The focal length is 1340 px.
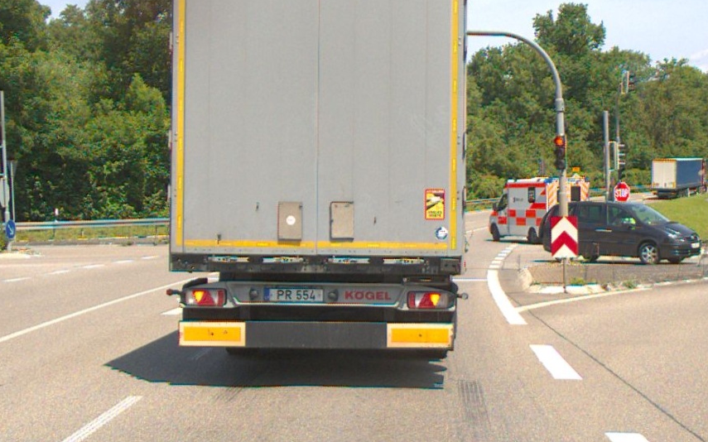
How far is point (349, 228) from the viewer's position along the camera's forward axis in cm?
1180

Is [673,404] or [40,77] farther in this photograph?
[40,77]

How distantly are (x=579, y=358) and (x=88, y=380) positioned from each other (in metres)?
5.09

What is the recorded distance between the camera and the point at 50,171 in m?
63.9

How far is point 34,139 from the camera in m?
62.2

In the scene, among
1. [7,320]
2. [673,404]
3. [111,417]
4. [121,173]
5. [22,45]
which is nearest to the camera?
[111,417]

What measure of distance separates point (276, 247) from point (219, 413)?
175 cm

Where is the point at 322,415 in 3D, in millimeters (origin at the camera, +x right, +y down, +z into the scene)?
(-236, 1398, 10066)

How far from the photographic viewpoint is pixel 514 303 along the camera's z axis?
22205mm

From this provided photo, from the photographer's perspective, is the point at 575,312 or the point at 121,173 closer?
the point at 575,312

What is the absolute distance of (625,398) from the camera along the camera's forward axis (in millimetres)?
11001

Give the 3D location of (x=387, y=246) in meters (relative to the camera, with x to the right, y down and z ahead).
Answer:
(0.28, 0.21, 11.38)

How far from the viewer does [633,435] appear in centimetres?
921

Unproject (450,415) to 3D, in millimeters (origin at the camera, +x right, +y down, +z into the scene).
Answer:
(731, 1408, 10154)

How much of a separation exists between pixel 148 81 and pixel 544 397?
63.8 metres

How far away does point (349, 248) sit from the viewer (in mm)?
11499

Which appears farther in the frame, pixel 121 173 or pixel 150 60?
pixel 150 60

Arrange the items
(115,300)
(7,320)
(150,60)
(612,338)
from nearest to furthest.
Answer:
(612,338) < (7,320) < (115,300) < (150,60)

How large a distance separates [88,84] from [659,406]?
65.4 metres

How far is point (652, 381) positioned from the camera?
12.2 metres

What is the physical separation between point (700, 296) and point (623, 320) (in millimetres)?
5268

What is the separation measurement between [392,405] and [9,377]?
389cm

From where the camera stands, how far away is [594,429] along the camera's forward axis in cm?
943
